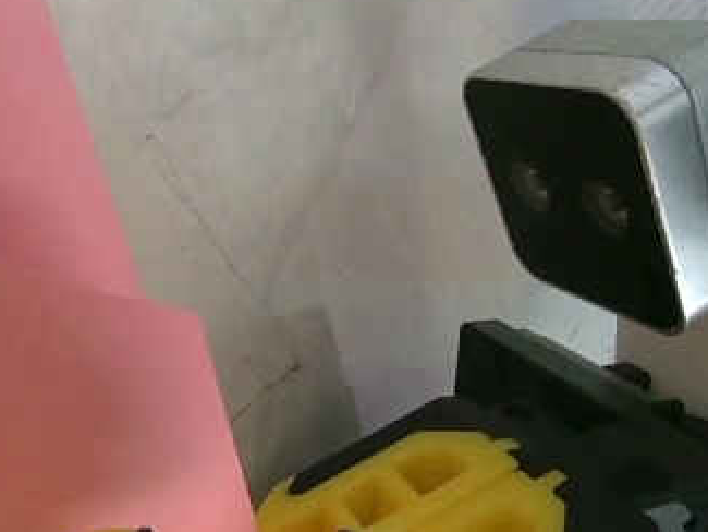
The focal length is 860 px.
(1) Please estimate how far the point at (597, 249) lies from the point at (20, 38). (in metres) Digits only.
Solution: 0.092
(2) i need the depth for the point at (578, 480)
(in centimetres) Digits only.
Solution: 13.7
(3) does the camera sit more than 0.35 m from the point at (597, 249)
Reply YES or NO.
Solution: NO
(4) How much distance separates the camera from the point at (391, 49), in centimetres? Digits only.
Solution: 19.6
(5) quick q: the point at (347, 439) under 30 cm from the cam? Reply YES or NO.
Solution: YES
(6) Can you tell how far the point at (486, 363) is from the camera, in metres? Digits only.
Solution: 0.184
